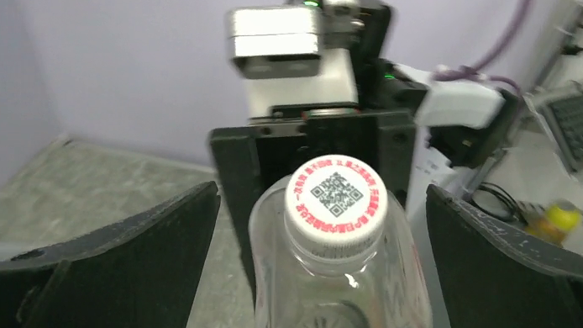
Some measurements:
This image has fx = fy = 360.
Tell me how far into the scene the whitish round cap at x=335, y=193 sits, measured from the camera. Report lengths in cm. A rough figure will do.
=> About 10 centimeters
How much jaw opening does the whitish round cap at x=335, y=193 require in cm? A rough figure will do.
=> About 3 centimeters
